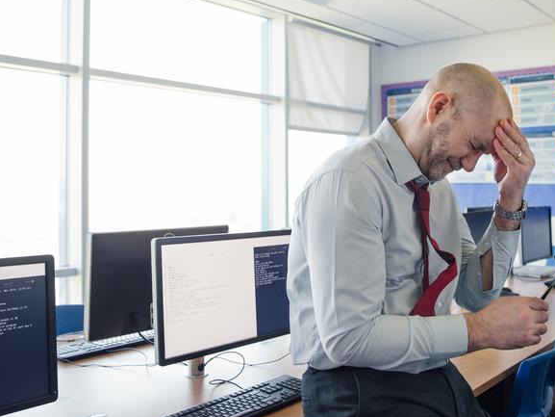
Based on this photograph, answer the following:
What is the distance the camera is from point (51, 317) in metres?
1.33

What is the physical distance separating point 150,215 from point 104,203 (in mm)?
402

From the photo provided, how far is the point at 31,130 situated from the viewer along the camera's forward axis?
3659mm

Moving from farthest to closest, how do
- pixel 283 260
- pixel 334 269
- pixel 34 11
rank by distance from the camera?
pixel 34 11
pixel 283 260
pixel 334 269

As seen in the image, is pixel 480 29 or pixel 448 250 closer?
pixel 448 250

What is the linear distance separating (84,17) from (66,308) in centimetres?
197

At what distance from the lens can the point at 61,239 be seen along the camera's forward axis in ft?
12.5

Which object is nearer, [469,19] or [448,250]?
[448,250]

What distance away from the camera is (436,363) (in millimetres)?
1457

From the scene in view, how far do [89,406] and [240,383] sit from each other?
1.44 feet

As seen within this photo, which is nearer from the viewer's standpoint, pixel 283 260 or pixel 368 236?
pixel 368 236

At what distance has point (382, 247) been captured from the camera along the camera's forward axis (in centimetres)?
131

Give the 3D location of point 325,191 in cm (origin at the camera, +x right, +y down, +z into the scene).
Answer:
(10, -4, 130)

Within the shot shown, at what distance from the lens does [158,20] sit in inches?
168

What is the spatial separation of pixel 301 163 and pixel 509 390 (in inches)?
138

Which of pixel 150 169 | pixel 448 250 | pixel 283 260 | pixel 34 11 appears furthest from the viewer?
pixel 150 169

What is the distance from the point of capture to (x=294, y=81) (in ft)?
17.2

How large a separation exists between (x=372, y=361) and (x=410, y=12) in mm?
4008

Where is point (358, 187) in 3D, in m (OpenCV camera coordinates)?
(0.17, -0.05, 1.31)

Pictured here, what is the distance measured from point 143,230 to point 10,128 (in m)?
2.00

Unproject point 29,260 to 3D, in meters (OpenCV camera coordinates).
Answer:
(-0.53, 0.11, 1.30)

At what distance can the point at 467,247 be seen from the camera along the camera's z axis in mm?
1772

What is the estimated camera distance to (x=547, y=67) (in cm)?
511
